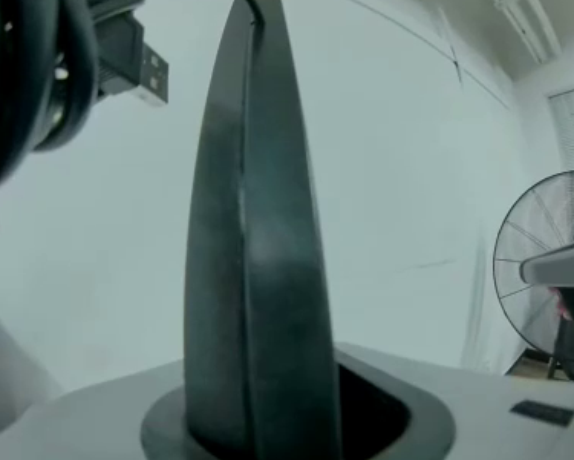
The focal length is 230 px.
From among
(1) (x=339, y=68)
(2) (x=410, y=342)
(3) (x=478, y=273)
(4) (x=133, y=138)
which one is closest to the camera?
(4) (x=133, y=138)

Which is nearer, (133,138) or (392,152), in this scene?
(133,138)

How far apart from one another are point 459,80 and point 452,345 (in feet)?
4.214

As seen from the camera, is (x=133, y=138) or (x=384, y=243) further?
(x=384, y=243)

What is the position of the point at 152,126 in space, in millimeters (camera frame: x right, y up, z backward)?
(-277, 210, -411)

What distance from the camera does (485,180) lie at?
93.1 centimetres

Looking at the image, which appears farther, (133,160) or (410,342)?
(410,342)

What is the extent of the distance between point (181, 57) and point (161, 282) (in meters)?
0.494

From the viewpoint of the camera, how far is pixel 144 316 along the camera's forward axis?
1.394 ft

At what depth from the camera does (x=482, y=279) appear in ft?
2.991

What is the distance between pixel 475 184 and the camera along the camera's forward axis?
881mm

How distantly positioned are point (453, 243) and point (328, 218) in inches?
23.83

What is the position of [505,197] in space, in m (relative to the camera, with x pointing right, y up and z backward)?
(1.290, 0.185, -1.044)

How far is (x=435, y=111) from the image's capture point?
0.773 meters

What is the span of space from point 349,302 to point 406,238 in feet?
0.937

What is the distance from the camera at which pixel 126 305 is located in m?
0.410

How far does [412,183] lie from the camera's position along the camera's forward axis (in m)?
0.709

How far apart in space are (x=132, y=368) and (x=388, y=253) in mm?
734

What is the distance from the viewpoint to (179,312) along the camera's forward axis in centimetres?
45.3

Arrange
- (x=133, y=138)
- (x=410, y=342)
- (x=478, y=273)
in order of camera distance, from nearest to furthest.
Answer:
(x=133, y=138)
(x=410, y=342)
(x=478, y=273)

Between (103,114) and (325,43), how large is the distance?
619 mm

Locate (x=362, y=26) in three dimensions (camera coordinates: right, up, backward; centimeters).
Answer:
(26.5, 72.4, -63.6)

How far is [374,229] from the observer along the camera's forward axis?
25.49 inches
